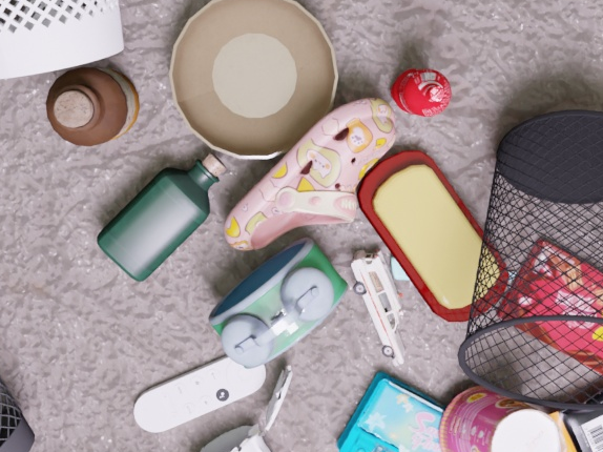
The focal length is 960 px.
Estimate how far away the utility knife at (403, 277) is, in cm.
94.7
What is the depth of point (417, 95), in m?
0.838
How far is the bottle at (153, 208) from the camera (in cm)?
89.9
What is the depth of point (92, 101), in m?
0.803
